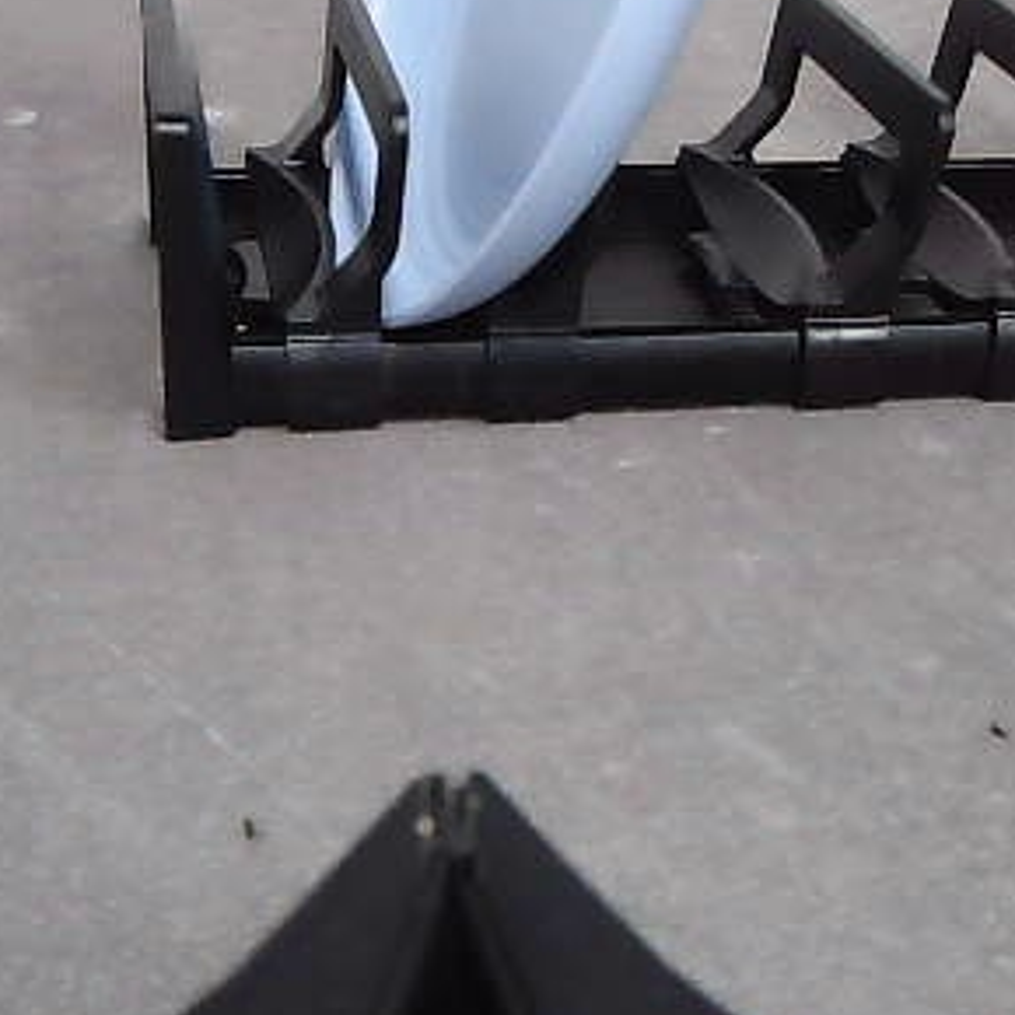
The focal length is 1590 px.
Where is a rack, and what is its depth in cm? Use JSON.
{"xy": [894, 267], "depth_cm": 40.9}
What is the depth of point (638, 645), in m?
0.329
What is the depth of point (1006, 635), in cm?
34.1
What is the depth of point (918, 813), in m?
0.295
